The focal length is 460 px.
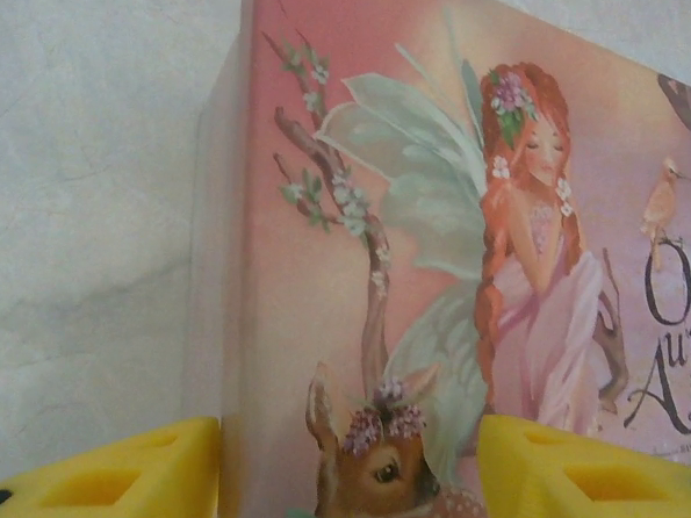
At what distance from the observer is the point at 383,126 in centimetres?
10.1

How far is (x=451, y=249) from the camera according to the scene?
0.104m

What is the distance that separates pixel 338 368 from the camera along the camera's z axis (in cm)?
8.8

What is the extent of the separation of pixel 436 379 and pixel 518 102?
0.246 feet

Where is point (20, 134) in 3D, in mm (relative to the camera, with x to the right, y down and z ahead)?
(-99, -38, 139)

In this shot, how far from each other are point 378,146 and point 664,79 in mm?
118

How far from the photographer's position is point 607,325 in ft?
0.415

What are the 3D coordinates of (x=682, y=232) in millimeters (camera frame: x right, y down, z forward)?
(111, -9, 148)

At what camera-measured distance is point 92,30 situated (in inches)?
5.95

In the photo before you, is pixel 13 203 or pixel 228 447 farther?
pixel 13 203

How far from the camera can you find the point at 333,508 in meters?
0.084

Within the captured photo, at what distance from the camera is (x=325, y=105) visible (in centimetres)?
9.6

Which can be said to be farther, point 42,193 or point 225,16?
point 225,16

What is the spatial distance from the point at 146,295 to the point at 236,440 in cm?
8.4

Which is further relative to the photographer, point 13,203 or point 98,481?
point 13,203

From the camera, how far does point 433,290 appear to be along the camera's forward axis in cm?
10.0

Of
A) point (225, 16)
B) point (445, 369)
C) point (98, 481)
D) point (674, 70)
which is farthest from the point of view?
point (674, 70)

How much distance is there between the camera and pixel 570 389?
0.116m

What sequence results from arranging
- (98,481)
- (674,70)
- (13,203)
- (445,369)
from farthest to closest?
1. (674,70)
2. (13,203)
3. (445,369)
4. (98,481)

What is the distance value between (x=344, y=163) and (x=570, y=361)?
7.8cm

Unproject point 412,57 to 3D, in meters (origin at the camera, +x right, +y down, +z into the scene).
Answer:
(0.016, -0.047, 0.107)

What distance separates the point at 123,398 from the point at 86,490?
0.081m

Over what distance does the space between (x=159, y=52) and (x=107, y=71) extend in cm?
1.9
